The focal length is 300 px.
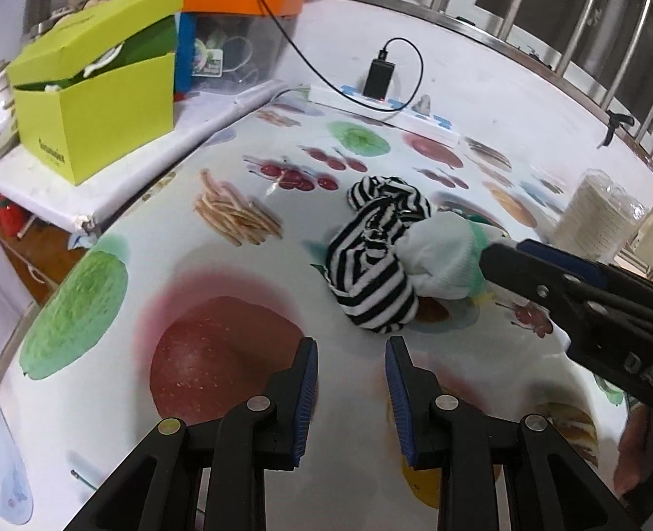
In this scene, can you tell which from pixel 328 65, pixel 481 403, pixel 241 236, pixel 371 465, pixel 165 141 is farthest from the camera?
pixel 328 65

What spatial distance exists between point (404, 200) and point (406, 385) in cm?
16.1

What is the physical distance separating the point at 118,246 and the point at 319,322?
136mm

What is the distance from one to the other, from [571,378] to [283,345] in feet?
0.742

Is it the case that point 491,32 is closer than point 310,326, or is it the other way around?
point 310,326

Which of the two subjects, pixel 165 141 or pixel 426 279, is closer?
pixel 426 279

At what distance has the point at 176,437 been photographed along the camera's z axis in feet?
0.208

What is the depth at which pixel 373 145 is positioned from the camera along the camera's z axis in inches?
13.86

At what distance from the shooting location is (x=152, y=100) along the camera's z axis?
24.3 centimetres

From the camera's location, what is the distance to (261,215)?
20.8cm

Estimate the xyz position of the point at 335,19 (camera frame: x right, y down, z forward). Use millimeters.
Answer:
(7, -466, 426)

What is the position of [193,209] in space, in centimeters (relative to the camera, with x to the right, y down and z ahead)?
(-9.4, -3.9, 19.3)

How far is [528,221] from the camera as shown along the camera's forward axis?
0.323m

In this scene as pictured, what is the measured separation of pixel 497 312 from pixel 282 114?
34.7 centimetres

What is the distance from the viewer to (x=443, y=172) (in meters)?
0.346

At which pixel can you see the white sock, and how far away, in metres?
[440, 249], 0.158 metres

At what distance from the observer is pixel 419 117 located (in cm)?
42.3

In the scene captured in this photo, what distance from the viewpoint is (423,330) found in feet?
0.584
